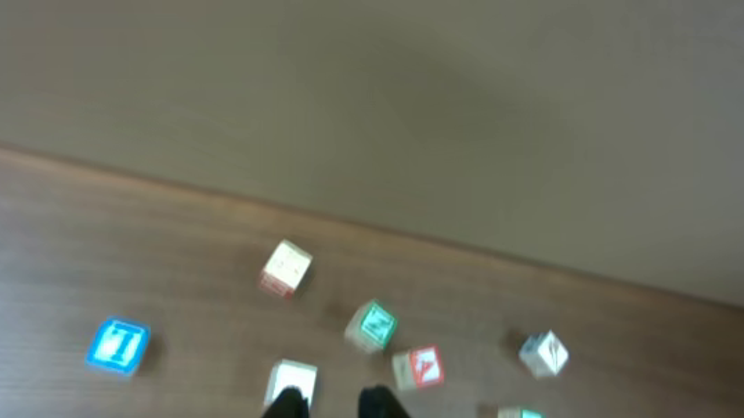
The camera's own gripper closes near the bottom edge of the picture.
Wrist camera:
Identify whether the red-faced cube at (288, 265) is left or right of the gripper in the image. Reply in plain English. Left!
Determine the axial distance between the fingertips and the red-faced cube at (288, 265). [mm] Reply in plain English. I'd say 263 millimeters.
